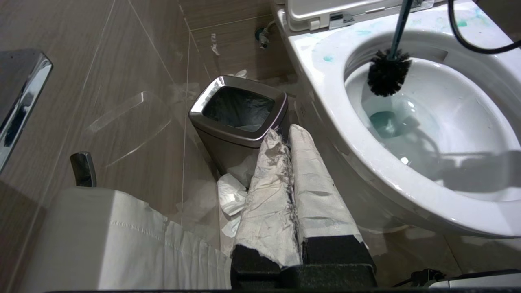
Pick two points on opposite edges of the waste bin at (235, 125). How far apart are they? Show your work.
Actual size ~ 23.7 cm
Endpoints: (211, 157), (266, 85)
Apparent size = sqrt((266 - 211)**2 + (157 - 85)**2) = 91 px
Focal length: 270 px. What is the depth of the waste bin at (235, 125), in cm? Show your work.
Distance from the camera = focal length * actual size / apparent size = 270 * 23.7 / 91 = 70.3 cm
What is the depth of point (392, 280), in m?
0.617
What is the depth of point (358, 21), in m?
0.561
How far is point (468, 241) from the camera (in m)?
0.636
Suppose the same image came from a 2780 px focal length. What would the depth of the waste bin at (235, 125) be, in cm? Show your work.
Distance from the camera = focal length * actual size / apparent size = 2780 * 23.7 / 91 = 724.0 cm
